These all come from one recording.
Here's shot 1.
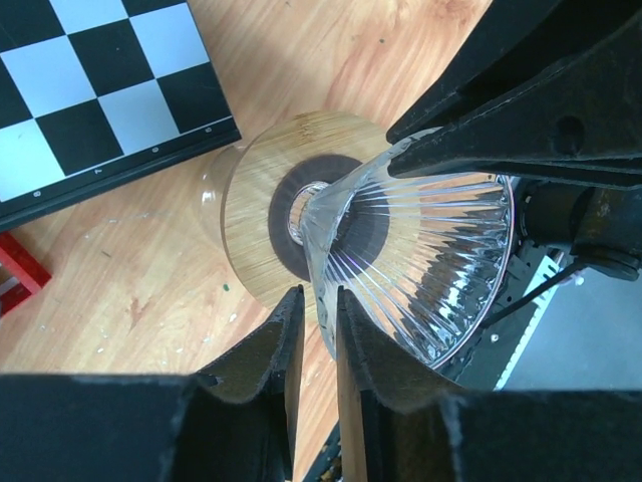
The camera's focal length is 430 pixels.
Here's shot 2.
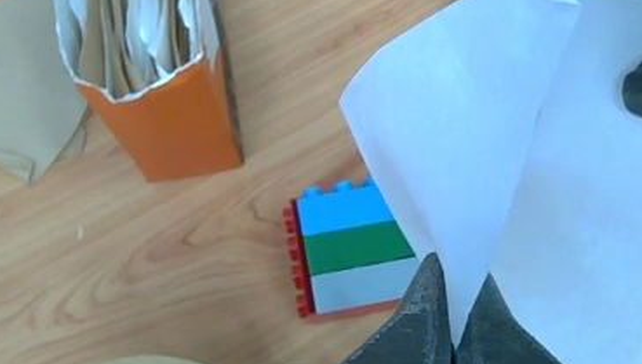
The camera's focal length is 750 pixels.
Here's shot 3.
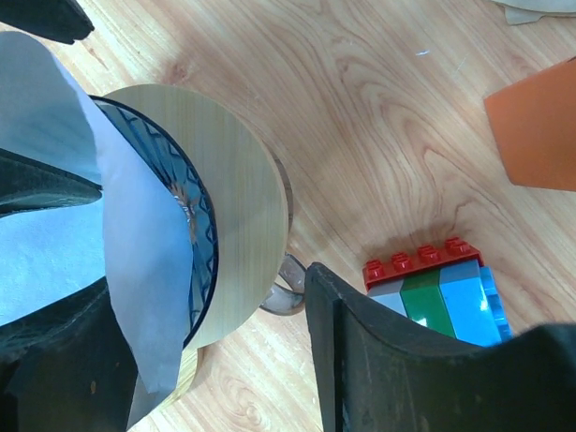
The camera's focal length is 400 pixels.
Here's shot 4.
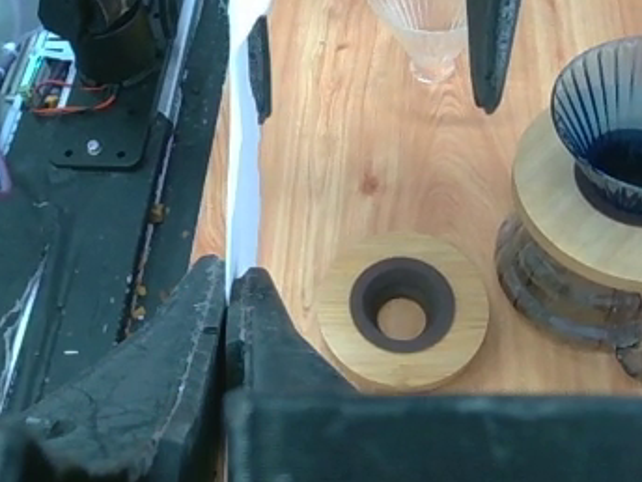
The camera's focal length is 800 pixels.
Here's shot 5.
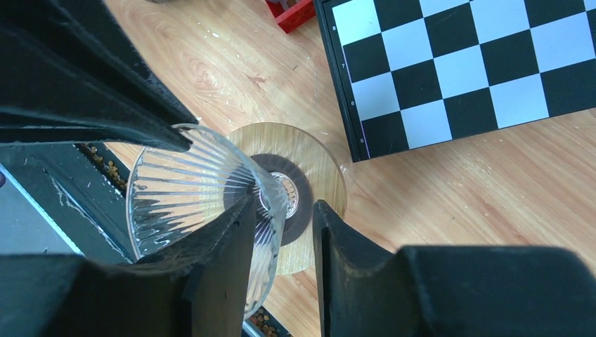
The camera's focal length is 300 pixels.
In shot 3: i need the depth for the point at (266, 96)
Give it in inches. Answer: 10.5 inches
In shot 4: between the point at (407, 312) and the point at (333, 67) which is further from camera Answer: the point at (333, 67)
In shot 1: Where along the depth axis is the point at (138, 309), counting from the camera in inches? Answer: 12.5 inches
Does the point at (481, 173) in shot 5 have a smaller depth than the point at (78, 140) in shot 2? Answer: yes
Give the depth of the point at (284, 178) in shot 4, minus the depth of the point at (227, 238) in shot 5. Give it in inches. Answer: 18.3 inches
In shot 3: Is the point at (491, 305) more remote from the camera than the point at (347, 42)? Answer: no
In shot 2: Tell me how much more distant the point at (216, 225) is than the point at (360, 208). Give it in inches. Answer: 2.4 inches
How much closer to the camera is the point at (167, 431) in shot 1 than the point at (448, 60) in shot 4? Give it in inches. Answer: 21.6 inches
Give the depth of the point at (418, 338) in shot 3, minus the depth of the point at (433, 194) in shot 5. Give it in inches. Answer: -8.9 inches
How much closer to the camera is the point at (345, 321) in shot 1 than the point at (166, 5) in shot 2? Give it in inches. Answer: 9.4 inches
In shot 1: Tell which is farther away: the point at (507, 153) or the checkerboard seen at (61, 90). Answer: the checkerboard seen at (61, 90)
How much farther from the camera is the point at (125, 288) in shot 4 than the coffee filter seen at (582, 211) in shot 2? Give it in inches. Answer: 14.8 inches
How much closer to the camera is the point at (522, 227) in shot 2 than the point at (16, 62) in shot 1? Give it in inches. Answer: 3.4 inches
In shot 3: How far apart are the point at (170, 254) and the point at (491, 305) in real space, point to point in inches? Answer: 6.7 inches
